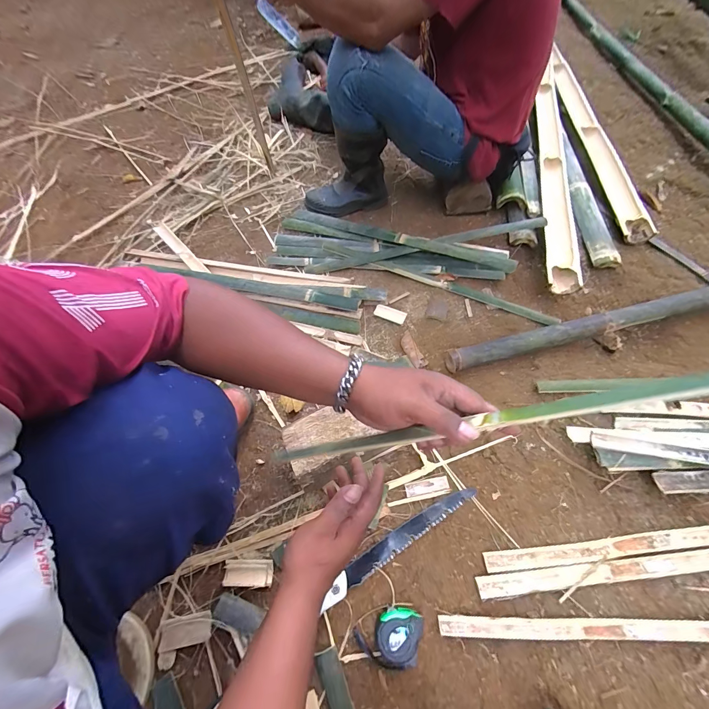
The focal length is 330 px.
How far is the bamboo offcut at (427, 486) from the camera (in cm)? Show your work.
Edges: (405, 492), (448, 483)
True span ~ 8.5 cm
Span in pixels = sqrt((448 - 405)**2 + (492 - 483)**2) = 44 px
Distance from the camera = focal length * true span / span in pixels = 330 * 8.5 / 44 = 63.8 cm
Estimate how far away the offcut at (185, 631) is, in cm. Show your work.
Edges: (159, 636), (211, 626)
True span ~ 8.9 cm
Span in pixels = sqrt((211 - 159)**2 + (636 - 626)**2) = 53 px
Distance from the camera = focal length * true span / span in pixels = 330 * 8.9 / 53 = 55.4 cm
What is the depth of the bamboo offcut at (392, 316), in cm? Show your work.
Edges: (374, 309), (405, 320)
True span ~ 8.4 cm
Span in pixels = sqrt((405 - 374)**2 + (320 - 309)**2) = 33 px
Distance from the camera = focal length * true span / span in pixels = 330 * 8.4 / 33 = 84.0 cm
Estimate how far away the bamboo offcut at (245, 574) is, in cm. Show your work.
Edges: (224, 574), (273, 574)
True span ~ 8.9 cm
Span in pixels = 273 - 224 = 49 px
Distance from the camera = focal length * true span / span in pixels = 330 * 8.9 / 49 = 59.9 cm
